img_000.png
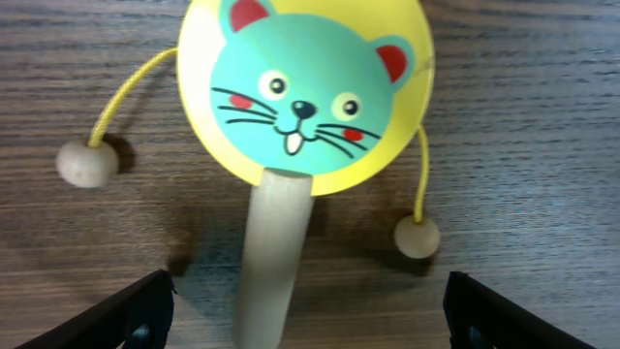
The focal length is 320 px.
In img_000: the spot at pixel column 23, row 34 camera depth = 67 millimeters
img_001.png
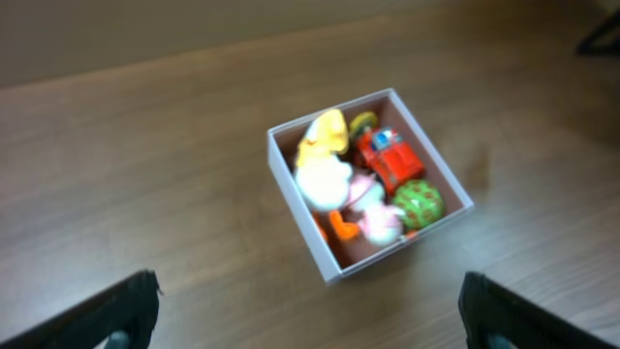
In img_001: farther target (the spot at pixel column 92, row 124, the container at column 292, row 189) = the spot at pixel column 92, row 124
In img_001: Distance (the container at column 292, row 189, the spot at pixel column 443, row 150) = 278 millimeters
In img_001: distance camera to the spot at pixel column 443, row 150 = 514 millimeters
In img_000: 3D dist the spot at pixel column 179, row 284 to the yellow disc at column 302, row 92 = 78 millimeters
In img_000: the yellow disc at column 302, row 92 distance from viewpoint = 63 millimeters
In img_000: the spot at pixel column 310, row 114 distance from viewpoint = 65 millimeters
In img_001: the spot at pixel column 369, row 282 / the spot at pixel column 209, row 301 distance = 203 millimeters
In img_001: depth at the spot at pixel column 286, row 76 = 547 millimeters
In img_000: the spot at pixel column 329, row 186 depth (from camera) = 72 millimeters
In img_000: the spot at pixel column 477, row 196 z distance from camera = 88 millimeters
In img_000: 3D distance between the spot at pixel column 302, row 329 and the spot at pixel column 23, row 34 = 115 millimeters
